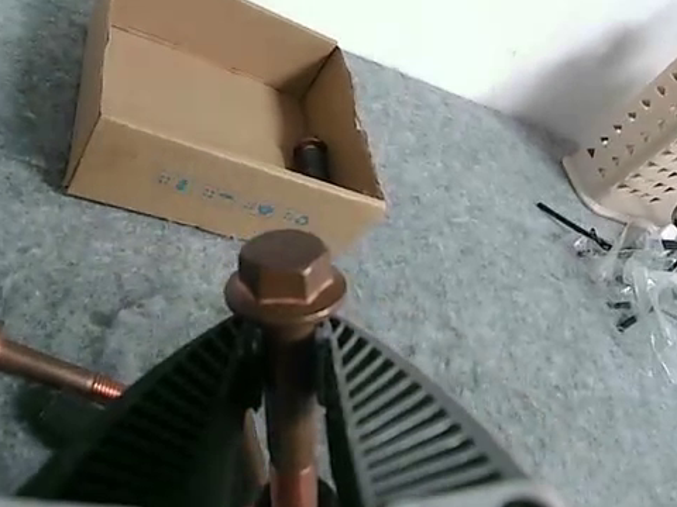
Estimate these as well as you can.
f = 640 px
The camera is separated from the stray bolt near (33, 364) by 22.3 cm.
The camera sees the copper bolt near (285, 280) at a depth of 10.7 cm.
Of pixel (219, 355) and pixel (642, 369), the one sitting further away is pixel (642, 369).
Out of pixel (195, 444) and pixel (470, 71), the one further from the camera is pixel (470, 71).
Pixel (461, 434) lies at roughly 8.7 cm from the camera.
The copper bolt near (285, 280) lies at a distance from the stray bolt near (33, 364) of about 15.7 cm.
